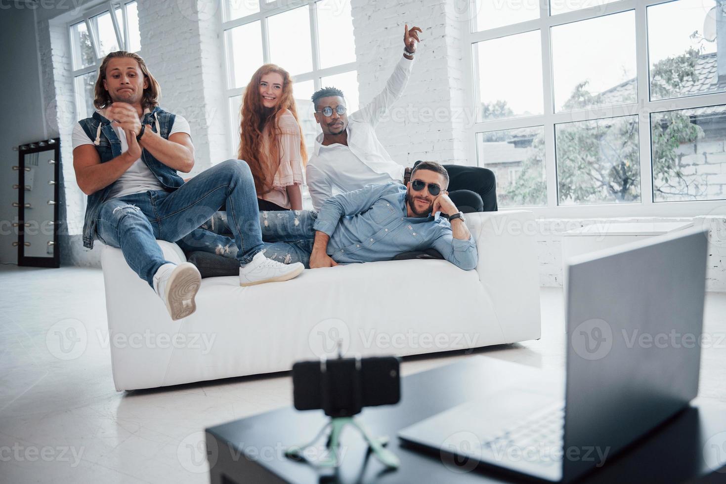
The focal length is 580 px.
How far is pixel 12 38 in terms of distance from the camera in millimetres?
8289

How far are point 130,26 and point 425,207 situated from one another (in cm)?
619

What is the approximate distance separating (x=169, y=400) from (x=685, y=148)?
3530mm

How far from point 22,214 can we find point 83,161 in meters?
6.78

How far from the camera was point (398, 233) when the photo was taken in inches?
100

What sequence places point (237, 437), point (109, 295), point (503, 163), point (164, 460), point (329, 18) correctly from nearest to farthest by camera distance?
point (237, 437) → point (164, 460) → point (109, 295) → point (503, 163) → point (329, 18)

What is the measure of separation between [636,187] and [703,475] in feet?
12.2

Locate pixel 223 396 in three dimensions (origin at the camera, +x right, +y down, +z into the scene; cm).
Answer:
(-51, 57, 213)

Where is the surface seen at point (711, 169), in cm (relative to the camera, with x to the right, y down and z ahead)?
(226, -47, 378)

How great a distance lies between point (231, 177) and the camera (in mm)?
2281

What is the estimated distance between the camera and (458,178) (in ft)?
10.2

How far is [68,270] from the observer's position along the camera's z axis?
23.4ft

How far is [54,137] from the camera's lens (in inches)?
306

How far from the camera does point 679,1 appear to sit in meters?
3.80

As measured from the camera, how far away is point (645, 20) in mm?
3908

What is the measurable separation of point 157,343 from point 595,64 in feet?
11.6

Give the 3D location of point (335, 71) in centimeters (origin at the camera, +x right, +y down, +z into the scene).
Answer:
(-26, -166, 566)

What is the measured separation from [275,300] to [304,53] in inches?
169

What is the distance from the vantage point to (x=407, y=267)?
242cm

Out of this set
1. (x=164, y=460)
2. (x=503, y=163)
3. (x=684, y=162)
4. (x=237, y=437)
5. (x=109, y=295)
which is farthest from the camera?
(x=503, y=163)

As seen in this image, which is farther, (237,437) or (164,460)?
(164,460)

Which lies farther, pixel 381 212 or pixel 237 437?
pixel 381 212

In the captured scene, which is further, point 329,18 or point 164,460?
point 329,18
